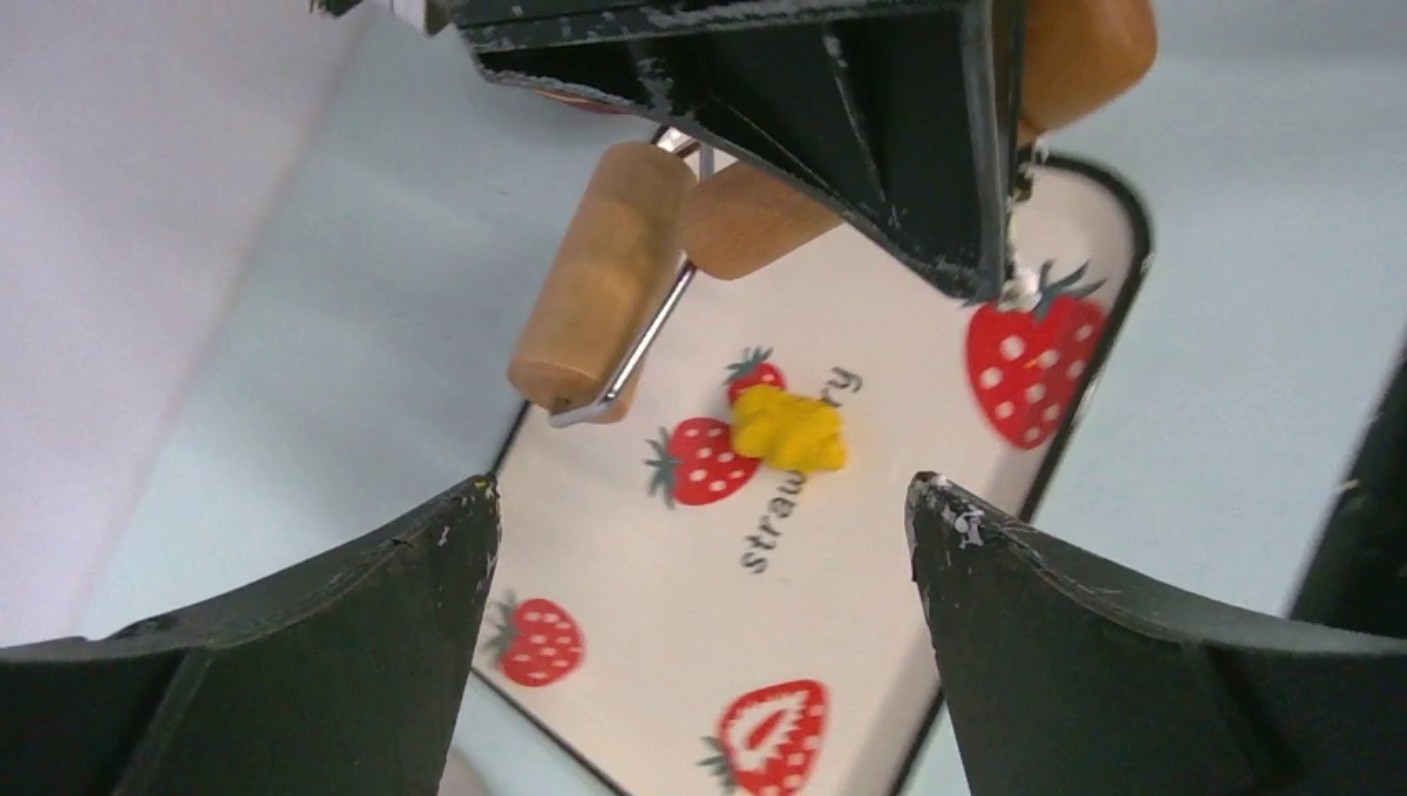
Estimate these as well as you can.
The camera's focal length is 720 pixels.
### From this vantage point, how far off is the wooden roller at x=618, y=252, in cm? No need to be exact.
22

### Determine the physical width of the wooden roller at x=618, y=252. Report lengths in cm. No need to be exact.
3

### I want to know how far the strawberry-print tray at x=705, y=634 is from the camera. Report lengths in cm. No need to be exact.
35

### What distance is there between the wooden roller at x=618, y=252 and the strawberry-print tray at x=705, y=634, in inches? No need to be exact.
8

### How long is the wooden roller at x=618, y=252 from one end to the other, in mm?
91

